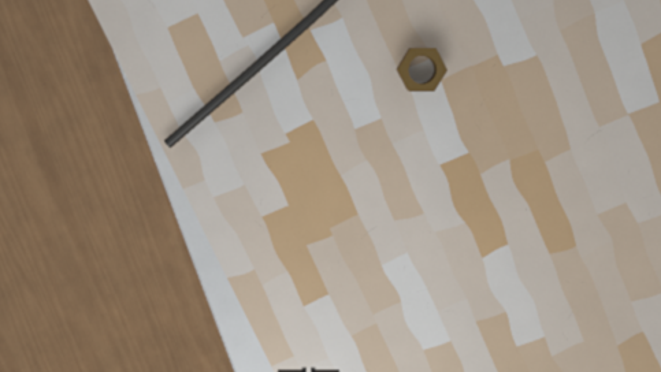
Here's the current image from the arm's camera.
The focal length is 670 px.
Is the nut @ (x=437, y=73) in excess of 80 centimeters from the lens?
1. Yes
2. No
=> 2
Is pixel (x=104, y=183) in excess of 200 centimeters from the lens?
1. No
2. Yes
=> 1
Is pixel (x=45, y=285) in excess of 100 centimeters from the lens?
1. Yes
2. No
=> 1
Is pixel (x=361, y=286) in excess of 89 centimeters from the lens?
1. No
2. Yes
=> 1
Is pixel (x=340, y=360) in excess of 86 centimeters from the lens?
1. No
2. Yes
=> 1
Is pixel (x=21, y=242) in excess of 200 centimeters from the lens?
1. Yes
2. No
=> 2
